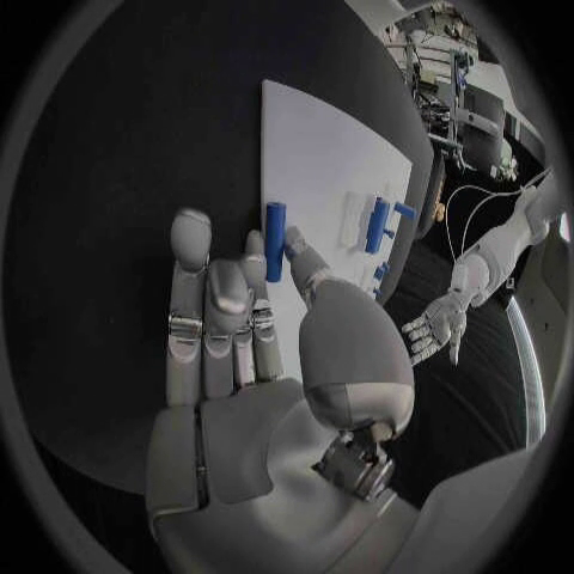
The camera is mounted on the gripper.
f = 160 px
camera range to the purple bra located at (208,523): no purple bra in this image
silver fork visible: no
depth at pixel (217,196): 91 millimetres
